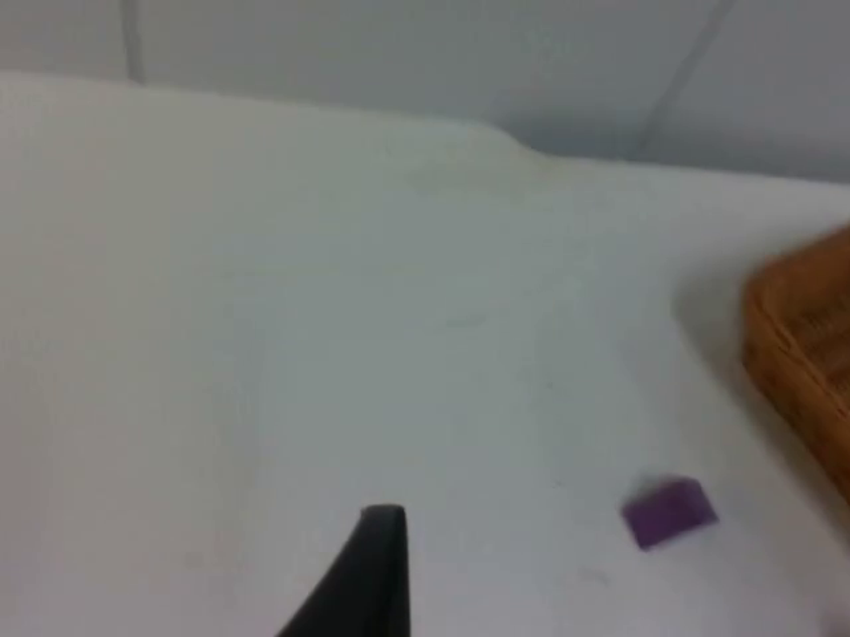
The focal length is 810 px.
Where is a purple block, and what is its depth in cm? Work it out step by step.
Position in the image: (678, 507)
Opposite edges: (632, 531), (704, 495)
Apparent size = sqrt((704 - 632)^2 + (531 - 495)^2) = 80 px
True size: about 4.9 cm
Distance = focal length * true size / apparent size = 810 * 4.9 / 80 = 49.6 cm
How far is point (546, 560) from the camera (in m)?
0.464
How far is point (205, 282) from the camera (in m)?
0.512
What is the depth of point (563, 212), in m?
0.610
